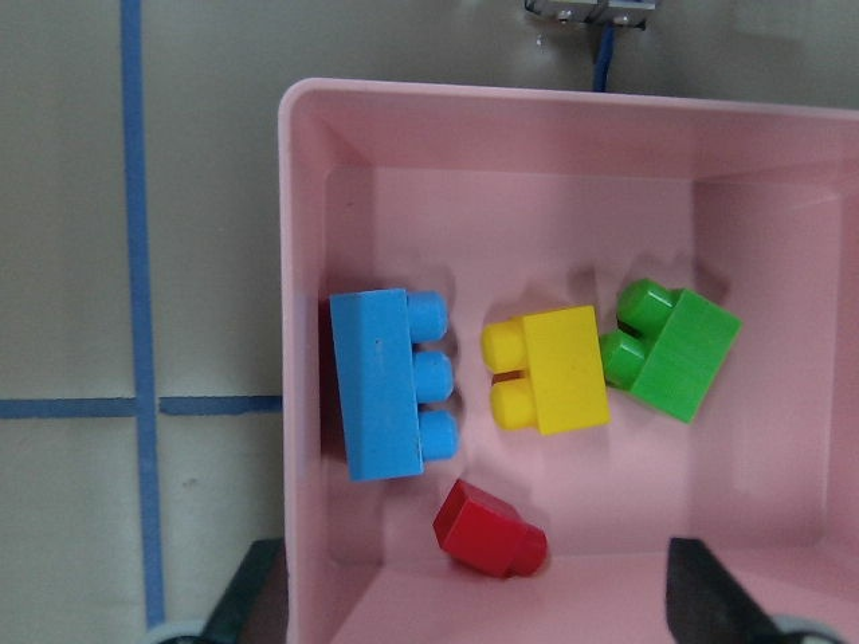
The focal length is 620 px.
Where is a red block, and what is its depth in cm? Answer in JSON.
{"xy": [481, 530], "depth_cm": 32.3}
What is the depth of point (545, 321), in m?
0.32
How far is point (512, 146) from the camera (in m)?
0.30
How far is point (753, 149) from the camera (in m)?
0.30
